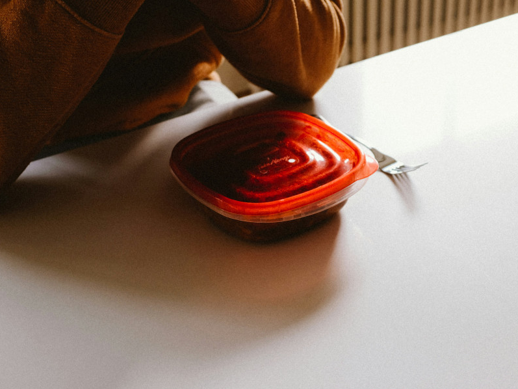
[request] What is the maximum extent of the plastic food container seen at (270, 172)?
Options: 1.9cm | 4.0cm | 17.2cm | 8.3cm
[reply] 17.2cm
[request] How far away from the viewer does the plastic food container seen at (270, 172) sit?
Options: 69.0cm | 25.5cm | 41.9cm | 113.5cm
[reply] 69.0cm
